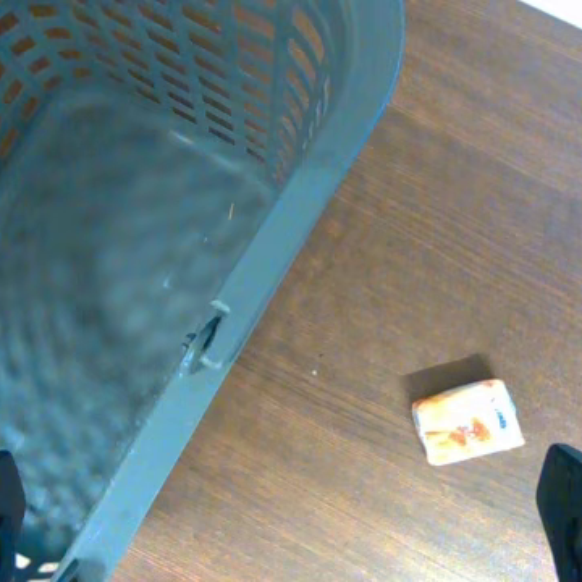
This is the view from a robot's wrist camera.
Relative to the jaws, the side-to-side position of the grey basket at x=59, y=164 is 19.6 centimetres left.
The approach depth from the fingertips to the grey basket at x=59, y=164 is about 38.3 centimetres.
